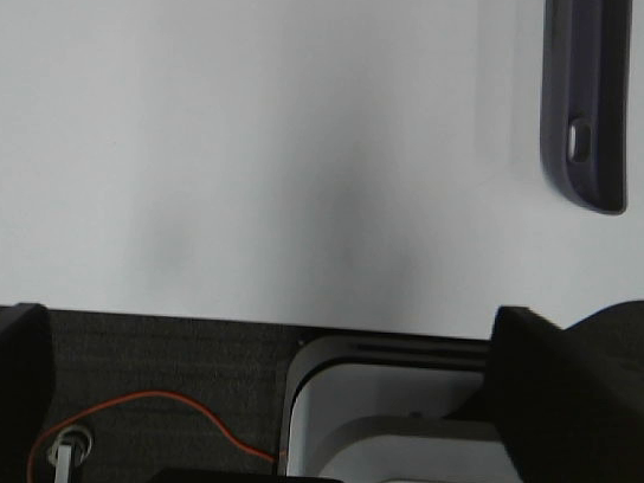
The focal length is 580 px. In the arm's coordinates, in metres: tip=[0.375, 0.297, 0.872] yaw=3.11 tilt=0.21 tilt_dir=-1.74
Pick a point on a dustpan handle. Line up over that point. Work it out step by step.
Dustpan handle: pixel (585, 66)
Spot straight below the gripper: (258, 212)
Gap right in the picture ≈ 0.137 m
Gap up in the picture ≈ 0.067 m
Picture right, in the arm's axes = (cos(yaw), sin(yaw)) = (cos(3.11), sin(3.11)) = (-1.000, 0.032)
Picture up, in the arm's axes = (-sin(yaw), cos(yaw)) = (-0.032, -1.000)
Move = gap right × picture right + gap up × picture up = 0.137 × (-1.000, 0.032) + 0.067 × (-0.032, -1.000) = (-0.139, -0.063) m
Goal = tip + move = (0.375, 0.297) + (-0.139, -0.063) = (0.236, 0.234) m
Distance to move = √((-0.139)² + (-0.063)²) = 0.153 m
Lined up before moving (within 0.02 m)? 0.153 ≥ 0.02, so no
